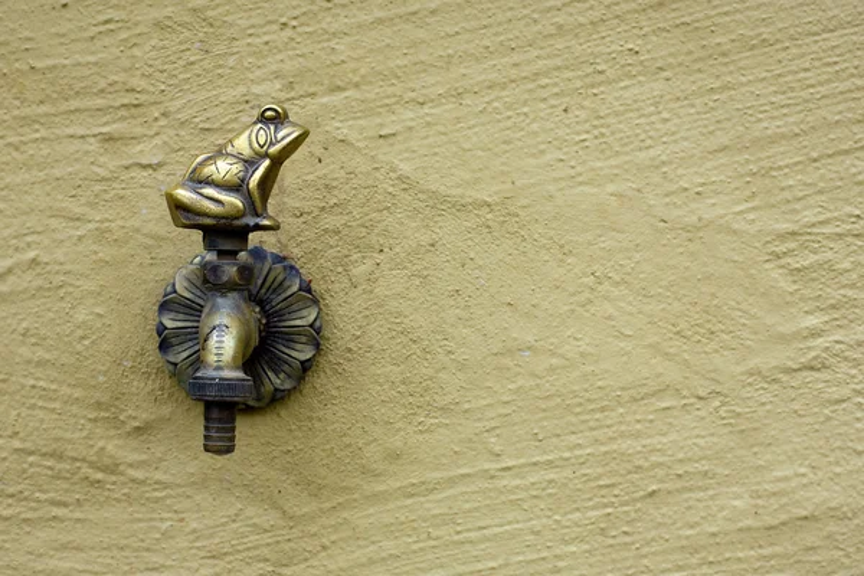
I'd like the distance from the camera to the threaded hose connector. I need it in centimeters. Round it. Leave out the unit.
78
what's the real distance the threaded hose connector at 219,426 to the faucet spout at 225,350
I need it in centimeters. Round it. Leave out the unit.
3
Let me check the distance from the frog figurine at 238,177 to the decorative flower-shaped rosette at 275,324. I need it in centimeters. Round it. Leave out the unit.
8
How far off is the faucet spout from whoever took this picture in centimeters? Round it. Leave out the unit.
78
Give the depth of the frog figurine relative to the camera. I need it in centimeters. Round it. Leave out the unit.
78
